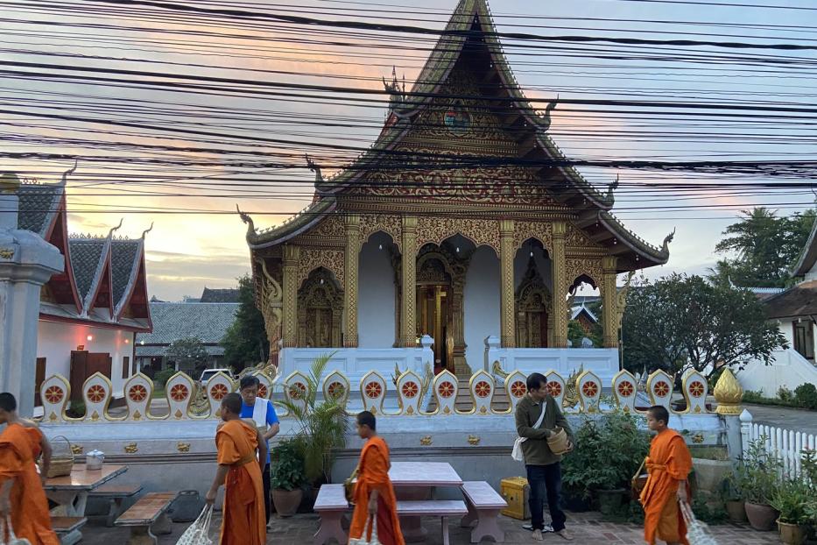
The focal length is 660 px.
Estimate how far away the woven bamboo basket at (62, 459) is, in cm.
593.8
